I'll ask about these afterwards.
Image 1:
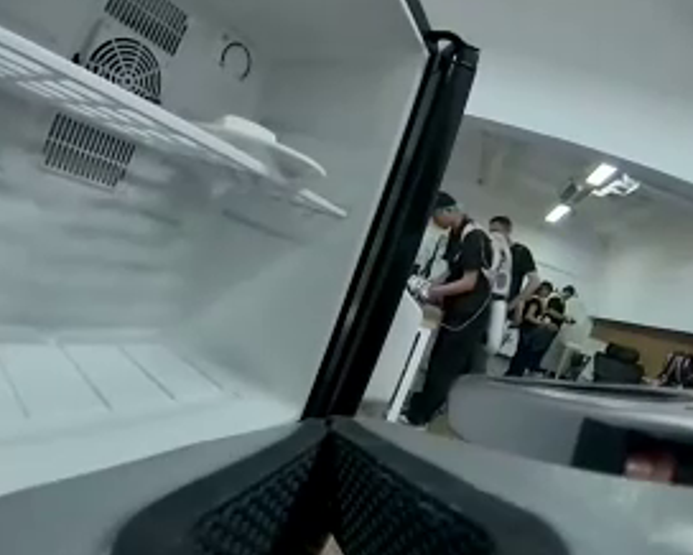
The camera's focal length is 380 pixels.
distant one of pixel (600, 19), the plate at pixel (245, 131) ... Pixel (600, 19).
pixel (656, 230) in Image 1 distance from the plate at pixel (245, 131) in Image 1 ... 17.1 feet.
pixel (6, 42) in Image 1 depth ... 0.4 feet.
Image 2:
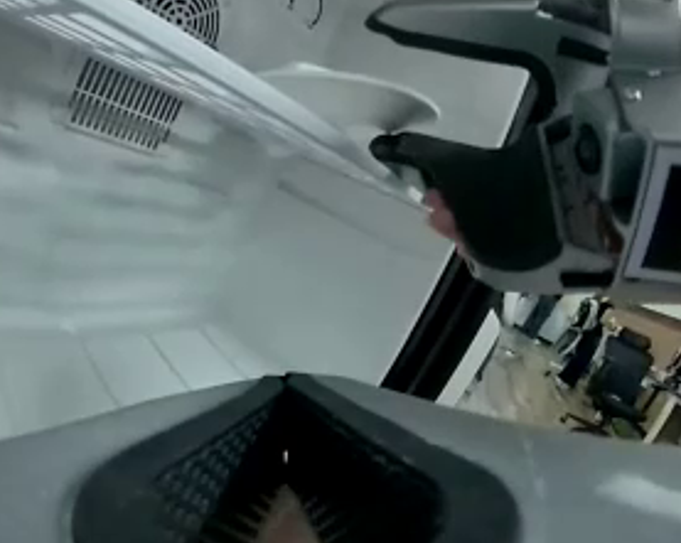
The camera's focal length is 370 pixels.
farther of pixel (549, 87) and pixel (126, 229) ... Pixel (126, 229).
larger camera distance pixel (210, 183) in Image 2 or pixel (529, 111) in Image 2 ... Pixel (210, 183) in Image 2.
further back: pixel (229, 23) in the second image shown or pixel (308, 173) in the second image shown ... Pixel (308, 173) in the second image shown.
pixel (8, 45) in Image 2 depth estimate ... 0.5 feet.
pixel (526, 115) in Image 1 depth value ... 7.9 feet.
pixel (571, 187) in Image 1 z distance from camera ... 13.5 feet.
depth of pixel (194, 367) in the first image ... 1.3 feet.
